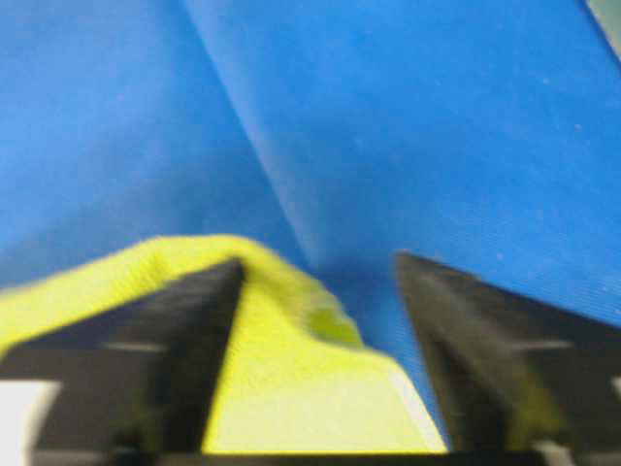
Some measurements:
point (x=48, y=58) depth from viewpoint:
0.28 m
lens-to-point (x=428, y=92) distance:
0.28 m
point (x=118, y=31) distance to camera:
0.28 m
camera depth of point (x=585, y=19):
0.30 m
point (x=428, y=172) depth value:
0.27 m
